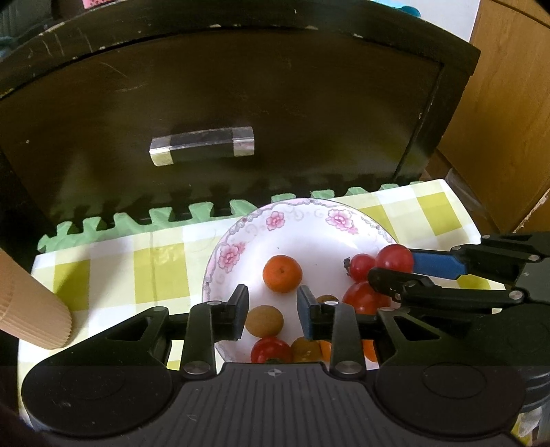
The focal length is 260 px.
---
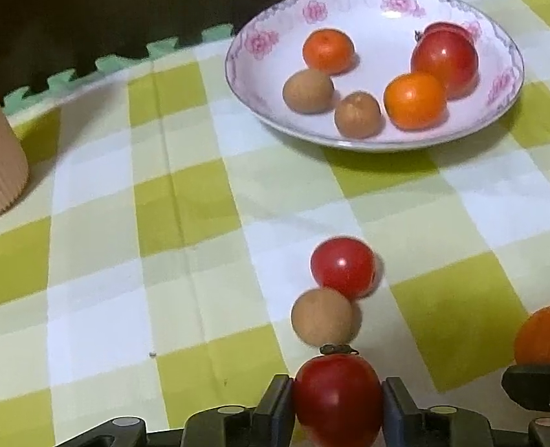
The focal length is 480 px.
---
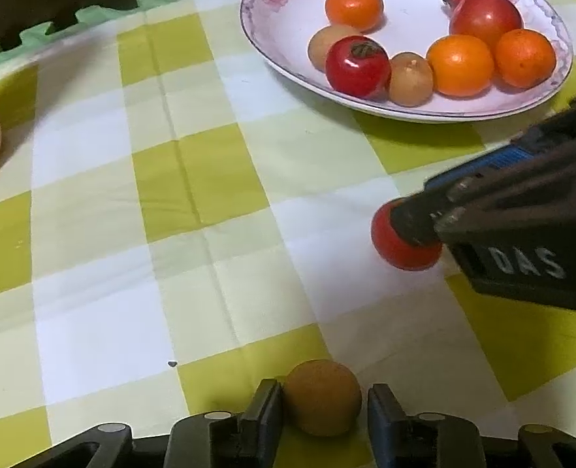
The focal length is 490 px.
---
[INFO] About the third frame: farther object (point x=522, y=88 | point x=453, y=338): point x=522, y=88
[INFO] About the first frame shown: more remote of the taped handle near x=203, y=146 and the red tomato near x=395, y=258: taped handle
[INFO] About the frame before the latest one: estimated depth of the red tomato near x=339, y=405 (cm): 13.5
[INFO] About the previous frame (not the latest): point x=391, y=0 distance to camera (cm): 33.0
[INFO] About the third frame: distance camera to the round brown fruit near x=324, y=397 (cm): 14.1
